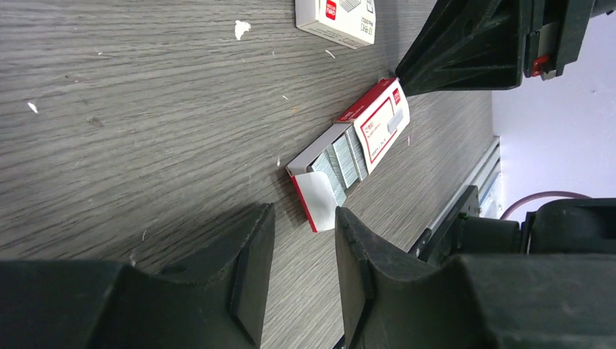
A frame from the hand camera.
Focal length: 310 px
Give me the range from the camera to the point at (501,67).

19.3 centimetres.

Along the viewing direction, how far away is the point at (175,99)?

11.5 centimetres.

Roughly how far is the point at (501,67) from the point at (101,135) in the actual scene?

21.5 centimetres.

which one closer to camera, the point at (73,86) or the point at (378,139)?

The point at (73,86).

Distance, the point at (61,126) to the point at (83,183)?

1.8 centimetres.

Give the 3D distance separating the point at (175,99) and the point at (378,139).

12.6 centimetres.

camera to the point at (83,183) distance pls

9.4 centimetres.

